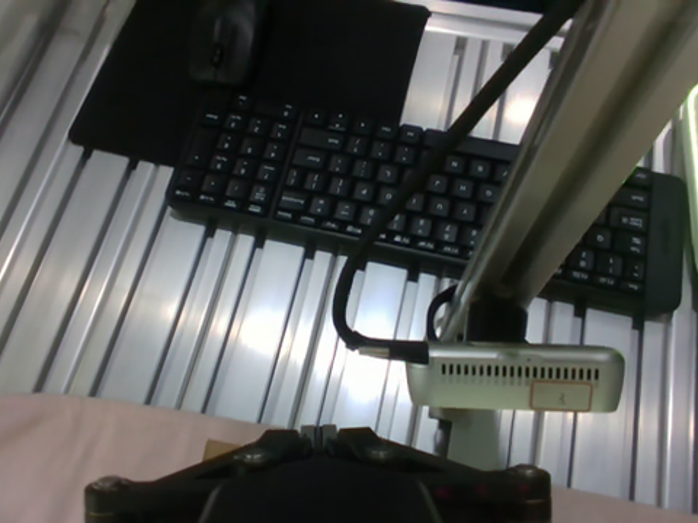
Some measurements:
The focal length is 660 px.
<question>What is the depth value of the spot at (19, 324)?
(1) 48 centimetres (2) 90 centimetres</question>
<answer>(1)</answer>
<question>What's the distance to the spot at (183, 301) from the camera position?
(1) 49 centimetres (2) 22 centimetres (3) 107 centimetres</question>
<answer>(1)</answer>
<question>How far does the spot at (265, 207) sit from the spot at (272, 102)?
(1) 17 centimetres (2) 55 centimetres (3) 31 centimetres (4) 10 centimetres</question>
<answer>(4)</answer>
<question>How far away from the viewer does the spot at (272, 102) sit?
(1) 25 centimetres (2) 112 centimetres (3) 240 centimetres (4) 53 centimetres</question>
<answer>(4)</answer>
